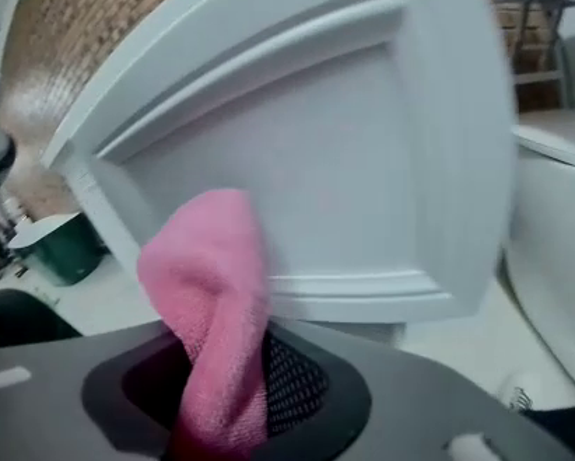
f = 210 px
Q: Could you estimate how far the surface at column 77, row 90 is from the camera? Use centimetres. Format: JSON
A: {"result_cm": 67.8}
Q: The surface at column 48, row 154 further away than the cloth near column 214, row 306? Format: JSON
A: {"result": true}
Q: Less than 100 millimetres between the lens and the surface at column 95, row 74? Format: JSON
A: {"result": false}
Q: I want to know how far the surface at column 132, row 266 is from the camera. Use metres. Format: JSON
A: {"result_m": 0.650}
